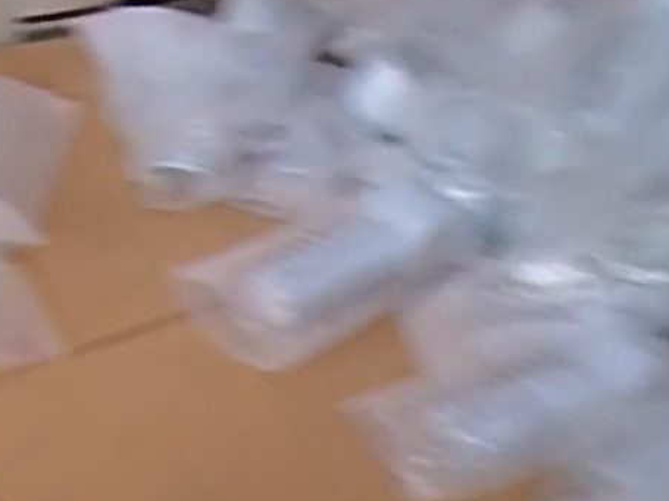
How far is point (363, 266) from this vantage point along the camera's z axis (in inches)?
24.38

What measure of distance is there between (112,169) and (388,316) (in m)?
0.256

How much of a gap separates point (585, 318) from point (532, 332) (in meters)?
0.033

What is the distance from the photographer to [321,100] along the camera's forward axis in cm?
74.3

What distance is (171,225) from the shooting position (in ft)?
2.299

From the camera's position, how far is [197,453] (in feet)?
1.891

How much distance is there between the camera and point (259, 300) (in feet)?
1.939

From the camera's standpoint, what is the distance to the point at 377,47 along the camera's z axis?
76.5 cm

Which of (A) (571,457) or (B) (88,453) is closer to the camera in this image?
(A) (571,457)

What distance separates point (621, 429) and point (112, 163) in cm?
42.1

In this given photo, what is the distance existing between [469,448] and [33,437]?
259mm

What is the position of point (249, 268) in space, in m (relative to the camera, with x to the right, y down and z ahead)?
(-0.055, 0.011, 0.601)

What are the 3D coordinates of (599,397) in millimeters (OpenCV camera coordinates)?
(149, 83, 523)

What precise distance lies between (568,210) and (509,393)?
0.175m

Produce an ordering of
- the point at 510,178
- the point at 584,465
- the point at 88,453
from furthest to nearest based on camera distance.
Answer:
the point at 510,178, the point at 88,453, the point at 584,465

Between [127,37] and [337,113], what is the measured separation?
183 mm

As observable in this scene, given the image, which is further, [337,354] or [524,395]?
[337,354]

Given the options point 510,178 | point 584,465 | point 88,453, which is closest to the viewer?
point 584,465

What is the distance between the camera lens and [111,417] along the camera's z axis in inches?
22.28

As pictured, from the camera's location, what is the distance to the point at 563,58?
657mm

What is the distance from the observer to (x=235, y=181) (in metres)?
0.728

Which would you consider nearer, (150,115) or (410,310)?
(410,310)

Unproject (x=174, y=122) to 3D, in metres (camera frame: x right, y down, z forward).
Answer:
(-0.121, -0.097, 0.704)
